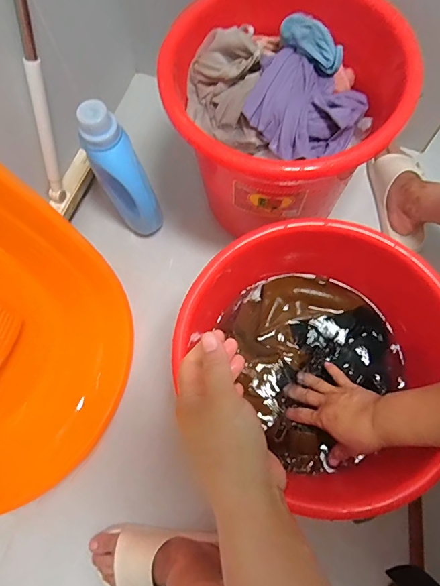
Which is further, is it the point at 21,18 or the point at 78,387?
the point at 78,387

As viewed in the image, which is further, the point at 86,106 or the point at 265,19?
the point at 265,19

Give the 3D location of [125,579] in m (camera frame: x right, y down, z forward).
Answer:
(-0.142, 0.430, 0.603)

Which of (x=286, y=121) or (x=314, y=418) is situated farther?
(x=286, y=121)

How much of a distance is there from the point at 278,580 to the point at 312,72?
2.208ft

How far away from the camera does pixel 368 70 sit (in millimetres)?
635

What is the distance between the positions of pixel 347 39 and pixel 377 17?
0.061 metres

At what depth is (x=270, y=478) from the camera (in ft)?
0.862

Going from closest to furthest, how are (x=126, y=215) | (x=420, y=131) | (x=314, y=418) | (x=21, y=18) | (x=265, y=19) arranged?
1. (x=314, y=418)
2. (x=21, y=18)
3. (x=265, y=19)
4. (x=126, y=215)
5. (x=420, y=131)

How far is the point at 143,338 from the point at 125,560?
380 mm

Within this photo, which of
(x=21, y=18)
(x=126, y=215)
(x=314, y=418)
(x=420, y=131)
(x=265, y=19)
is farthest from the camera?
(x=420, y=131)

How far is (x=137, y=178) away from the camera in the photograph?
683 millimetres

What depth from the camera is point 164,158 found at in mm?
808

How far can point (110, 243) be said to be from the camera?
0.845m

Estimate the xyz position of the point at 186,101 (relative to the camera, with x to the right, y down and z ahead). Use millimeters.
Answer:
(-52, -297, 623)

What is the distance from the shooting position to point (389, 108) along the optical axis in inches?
24.38

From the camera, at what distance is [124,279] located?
84.0 centimetres

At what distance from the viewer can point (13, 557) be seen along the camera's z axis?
0.638 meters

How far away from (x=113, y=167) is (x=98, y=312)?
25.3 centimetres

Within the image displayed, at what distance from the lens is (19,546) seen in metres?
0.638

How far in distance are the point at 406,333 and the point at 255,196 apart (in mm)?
305

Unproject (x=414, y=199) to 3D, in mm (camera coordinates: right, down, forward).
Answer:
(362, -174, 749)

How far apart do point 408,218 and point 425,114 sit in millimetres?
543
